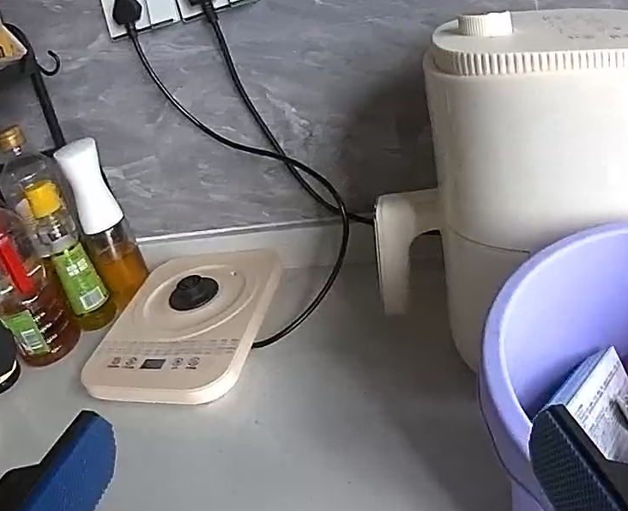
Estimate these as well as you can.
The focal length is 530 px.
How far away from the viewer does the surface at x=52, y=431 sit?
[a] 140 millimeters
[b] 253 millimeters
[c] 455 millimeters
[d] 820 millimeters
[c] 455 millimeters
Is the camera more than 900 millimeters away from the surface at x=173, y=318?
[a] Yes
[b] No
[b] No
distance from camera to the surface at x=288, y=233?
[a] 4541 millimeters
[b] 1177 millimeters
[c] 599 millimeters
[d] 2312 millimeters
[c] 599 millimeters
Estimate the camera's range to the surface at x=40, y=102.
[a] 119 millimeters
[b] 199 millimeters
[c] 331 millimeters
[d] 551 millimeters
[d] 551 millimeters
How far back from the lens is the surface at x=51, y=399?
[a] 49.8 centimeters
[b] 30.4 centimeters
[a] 49.8 centimeters
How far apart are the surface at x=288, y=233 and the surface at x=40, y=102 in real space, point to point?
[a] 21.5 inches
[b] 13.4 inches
[b] 13.4 inches
